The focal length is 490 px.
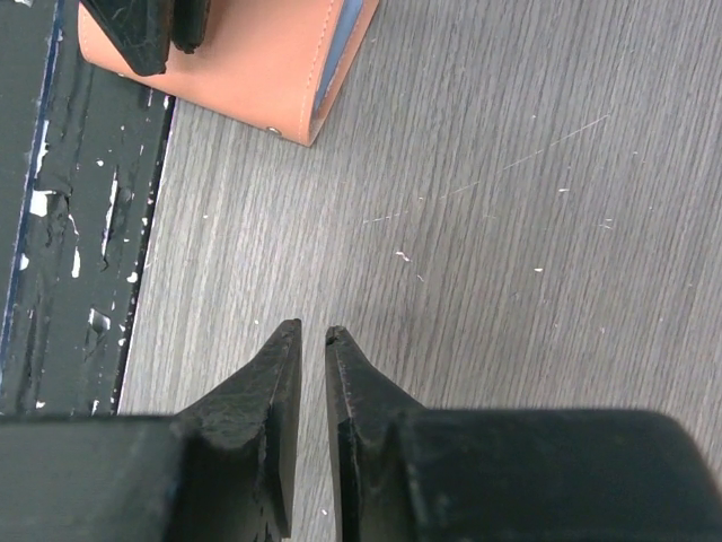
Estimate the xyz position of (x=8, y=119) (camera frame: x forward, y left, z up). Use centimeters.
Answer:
(21.6, 16.6, 7.2)

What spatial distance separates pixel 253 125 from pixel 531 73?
0.390 feet

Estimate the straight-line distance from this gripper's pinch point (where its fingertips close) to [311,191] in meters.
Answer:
0.087

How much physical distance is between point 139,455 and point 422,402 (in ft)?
0.642

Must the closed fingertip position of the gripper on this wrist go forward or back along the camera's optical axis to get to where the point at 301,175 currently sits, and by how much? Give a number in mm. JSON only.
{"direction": "forward", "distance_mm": 67}

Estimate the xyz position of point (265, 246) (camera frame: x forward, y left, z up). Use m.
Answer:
(0.218, 0.043, 0.011)

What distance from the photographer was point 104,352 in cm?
22.2

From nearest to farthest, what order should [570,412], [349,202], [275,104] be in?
[570,412]
[275,104]
[349,202]

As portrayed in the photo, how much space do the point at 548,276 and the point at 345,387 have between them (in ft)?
0.481

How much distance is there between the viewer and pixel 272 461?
0.256ft

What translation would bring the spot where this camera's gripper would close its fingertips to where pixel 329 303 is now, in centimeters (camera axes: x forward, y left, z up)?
(6.9, -0.1, 0.6)

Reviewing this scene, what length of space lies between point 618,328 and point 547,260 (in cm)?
4.1

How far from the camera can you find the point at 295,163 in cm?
21.6

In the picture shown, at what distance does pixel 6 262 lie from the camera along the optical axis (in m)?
0.220

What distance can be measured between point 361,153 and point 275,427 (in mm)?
154

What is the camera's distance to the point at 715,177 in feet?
0.687

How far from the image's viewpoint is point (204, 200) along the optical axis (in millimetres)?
218

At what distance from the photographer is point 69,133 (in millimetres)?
218

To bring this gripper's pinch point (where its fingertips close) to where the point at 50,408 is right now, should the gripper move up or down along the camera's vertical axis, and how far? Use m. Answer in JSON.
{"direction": "down", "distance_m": 0.047}

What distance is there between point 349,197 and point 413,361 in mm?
78

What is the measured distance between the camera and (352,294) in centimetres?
21.7

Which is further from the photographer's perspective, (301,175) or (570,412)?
(301,175)

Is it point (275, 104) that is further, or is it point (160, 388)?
point (160, 388)

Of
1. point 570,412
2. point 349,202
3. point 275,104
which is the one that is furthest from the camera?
point 349,202

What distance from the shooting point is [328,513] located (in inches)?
8.71

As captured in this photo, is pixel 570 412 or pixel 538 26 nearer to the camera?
pixel 570 412

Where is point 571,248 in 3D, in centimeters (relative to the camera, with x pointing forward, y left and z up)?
(21.3, -8.8, 0.9)
